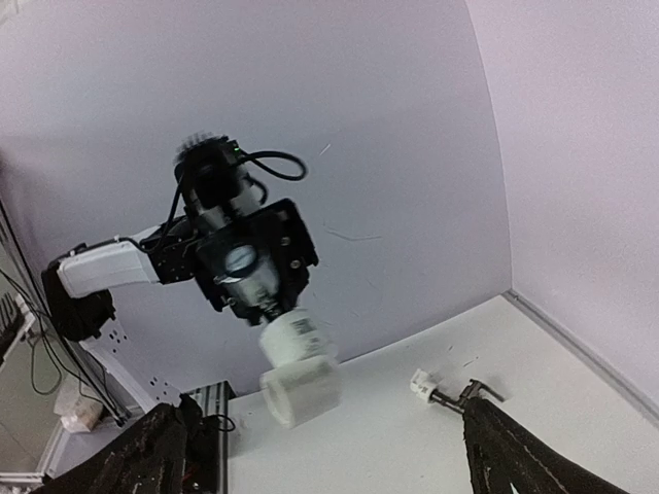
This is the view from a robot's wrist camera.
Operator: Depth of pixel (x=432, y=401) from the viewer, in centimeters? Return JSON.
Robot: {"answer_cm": 58.3}
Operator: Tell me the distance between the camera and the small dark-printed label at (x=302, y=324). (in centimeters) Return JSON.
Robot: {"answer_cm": 19.4}
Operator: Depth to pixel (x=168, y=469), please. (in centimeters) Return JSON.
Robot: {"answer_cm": 8.3}
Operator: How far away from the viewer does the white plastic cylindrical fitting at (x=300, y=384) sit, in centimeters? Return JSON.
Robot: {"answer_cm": 16.9}
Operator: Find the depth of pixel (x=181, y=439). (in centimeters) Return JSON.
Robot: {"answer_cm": 9.5}
